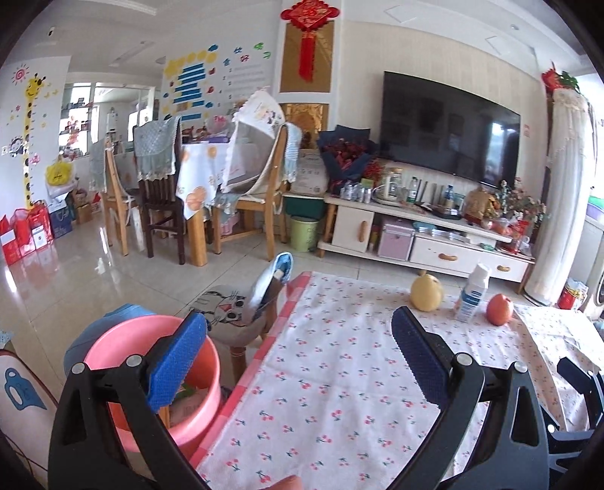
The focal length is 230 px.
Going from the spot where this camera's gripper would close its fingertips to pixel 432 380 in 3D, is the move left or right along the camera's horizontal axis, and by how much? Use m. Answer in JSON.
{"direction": "right", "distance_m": 0.050}

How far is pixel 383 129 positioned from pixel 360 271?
1.04 m

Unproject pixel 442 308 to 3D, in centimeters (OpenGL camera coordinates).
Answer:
(34.9, -15.0, -46.6)

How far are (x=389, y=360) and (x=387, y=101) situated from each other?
1.68 metres

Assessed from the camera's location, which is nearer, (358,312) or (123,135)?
(358,312)

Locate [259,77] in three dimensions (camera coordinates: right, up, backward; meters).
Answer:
(-0.333, 1.461, -1.598)

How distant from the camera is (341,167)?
1.45m

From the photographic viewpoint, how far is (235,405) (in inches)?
9.60

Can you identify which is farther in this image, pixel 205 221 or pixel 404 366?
pixel 205 221

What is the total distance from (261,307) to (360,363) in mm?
284

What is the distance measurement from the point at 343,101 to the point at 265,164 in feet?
2.75

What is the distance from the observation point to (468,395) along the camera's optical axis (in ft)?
0.14

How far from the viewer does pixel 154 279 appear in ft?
4.07

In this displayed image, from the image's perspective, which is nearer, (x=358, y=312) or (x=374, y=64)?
(x=358, y=312)

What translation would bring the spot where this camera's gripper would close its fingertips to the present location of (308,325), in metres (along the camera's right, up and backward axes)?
(0.020, -0.112, -0.280)

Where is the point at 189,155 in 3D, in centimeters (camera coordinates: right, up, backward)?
(-60.8, 51.0, -112.2)

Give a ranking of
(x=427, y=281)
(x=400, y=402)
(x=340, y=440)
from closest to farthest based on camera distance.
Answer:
(x=340, y=440), (x=400, y=402), (x=427, y=281)

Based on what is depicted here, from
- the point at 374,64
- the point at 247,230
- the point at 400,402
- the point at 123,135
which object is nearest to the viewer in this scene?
the point at 400,402

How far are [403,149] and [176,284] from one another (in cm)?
176.6

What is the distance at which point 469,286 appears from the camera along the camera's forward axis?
1.307ft

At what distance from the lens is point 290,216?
1.72m

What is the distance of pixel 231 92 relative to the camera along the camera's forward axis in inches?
67.55

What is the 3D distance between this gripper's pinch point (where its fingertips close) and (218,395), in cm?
21.4

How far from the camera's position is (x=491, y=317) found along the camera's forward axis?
1.302 feet

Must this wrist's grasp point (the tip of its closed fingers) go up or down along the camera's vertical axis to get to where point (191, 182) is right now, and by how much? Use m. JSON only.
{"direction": "up", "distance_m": 0.393}

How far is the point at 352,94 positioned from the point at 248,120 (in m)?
0.90

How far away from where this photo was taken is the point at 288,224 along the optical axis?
71.52 inches
